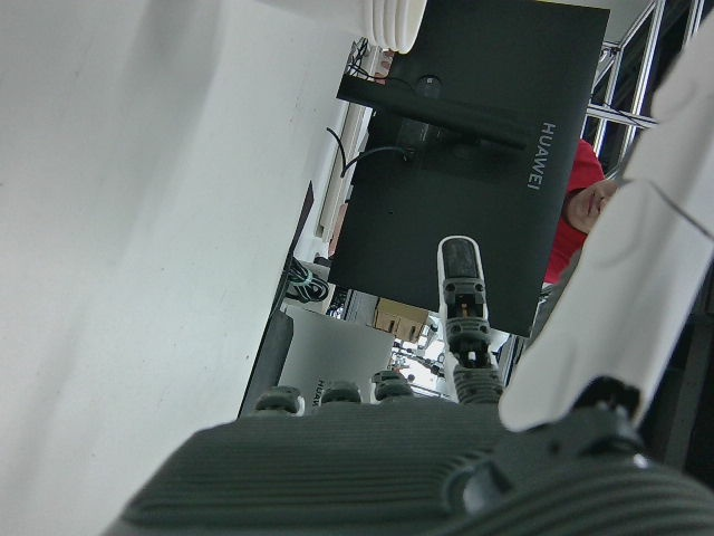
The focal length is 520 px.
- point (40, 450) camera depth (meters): 0.268
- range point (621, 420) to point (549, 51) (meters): 0.861
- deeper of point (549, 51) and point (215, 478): point (549, 51)
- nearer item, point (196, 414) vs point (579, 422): point (579, 422)
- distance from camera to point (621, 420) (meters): 0.076
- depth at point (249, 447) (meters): 0.094
